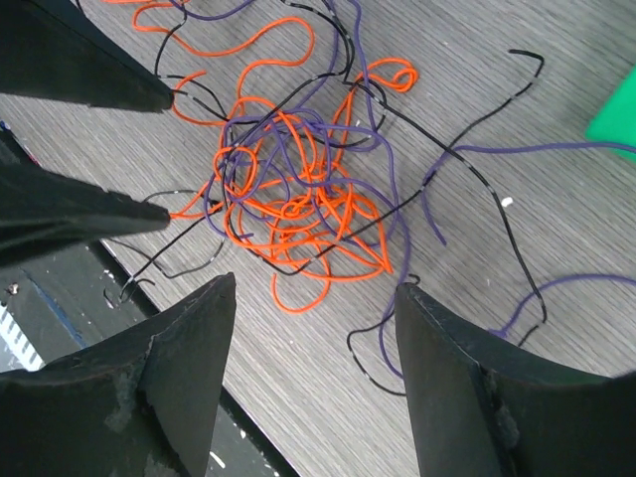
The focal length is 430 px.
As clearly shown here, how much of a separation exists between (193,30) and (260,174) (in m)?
0.10

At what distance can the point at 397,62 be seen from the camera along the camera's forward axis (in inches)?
8.04

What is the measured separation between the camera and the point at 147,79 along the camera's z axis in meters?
0.17

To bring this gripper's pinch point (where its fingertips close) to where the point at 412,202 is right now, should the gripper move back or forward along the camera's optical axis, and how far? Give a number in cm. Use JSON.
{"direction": "forward", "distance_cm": 6.0}

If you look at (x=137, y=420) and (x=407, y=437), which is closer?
(x=137, y=420)

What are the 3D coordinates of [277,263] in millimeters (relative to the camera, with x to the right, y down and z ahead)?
(-23, 14, 243)

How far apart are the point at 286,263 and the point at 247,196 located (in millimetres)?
43

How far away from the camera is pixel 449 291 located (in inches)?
8.10

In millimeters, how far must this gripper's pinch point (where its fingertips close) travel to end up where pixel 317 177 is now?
90

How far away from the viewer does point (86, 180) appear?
0.970 ft

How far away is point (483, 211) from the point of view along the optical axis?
19.6cm

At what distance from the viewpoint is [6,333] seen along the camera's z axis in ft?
1.12

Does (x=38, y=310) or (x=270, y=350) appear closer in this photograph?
(x=270, y=350)

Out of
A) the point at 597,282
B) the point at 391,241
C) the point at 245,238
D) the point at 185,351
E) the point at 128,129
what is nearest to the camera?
the point at 185,351

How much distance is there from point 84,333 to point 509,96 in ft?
1.01

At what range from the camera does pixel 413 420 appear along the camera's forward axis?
0.387ft

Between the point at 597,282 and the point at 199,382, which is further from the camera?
the point at 597,282

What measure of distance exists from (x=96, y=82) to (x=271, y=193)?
0.336ft

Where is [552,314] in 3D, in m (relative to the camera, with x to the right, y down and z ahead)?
(0.104, 0.034, 0.189)

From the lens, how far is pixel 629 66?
16.9cm

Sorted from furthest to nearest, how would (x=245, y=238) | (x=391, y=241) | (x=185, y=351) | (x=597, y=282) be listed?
1. (x=245, y=238)
2. (x=391, y=241)
3. (x=597, y=282)
4. (x=185, y=351)

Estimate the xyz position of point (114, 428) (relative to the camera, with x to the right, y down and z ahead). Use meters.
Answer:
(-0.030, 0.028, 0.063)

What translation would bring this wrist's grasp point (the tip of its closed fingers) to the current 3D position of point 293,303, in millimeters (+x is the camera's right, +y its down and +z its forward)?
(-12, 19, 91)

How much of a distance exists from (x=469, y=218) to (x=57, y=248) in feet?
0.56

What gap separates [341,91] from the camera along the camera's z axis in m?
0.22

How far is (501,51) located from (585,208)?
77 mm

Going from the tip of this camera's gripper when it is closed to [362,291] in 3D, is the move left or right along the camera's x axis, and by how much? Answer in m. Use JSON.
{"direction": "right", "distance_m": 0.025}
